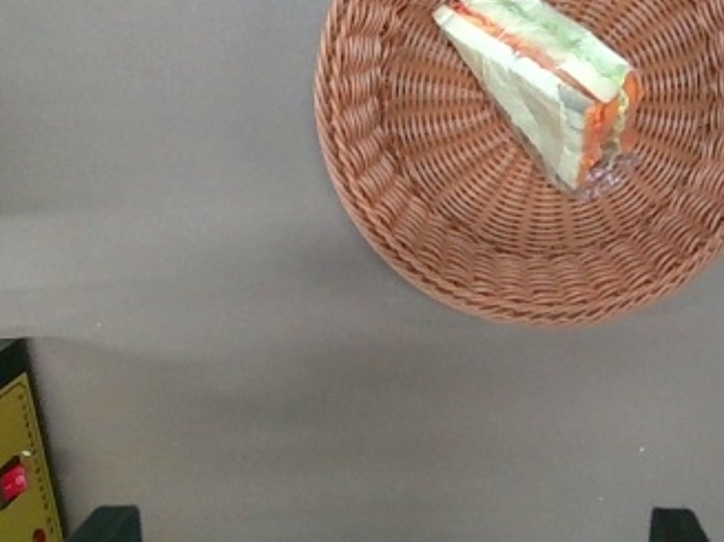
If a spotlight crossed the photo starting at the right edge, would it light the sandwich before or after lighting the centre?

Before.

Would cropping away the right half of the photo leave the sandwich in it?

No.

